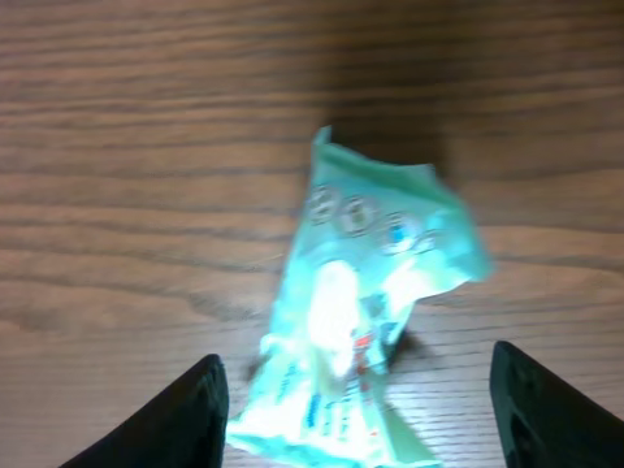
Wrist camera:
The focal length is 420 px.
How much distance separates the camera from pixel (121,85)?
a: 0.174 m b: 0.092 m c: 0.049 m d: 0.026 m

a

What's the z-distance of pixel (53,142) from the camera?
a: 0.046 m b: 0.182 m c: 0.363 m d: 0.091 m

b

So is pixel (200,367) further from the camera than 0.07 m, would you say?
a: Yes b: No

a

Now determine: pixel (242,371) or pixel (516,112), which is farther from the camera?
a: pixel (516,112) b: pixel (242,371)

b

I want to know how far pixel (606,233) is from the camera.
a: 0.223 m b: 0.075 m c: 0.107 m d: 0.155 m

d

Distance of pixel (53,142) relative to pixel (121,85)?
a: 0.069 m b: 0.012 m c: 0.038 m d: 0.021 m

c

What's the 3D distance pixel (516,112) to pixel (424,388)?
a: 0.255 m b: 0.118 m c: 1.189 m d: 0.550 m

b

what's the real distance pixel (242,371) to pixel (606,233)
a: 0.337 m b: 0.709 m c: 0.160 m d: 1.491 m

c

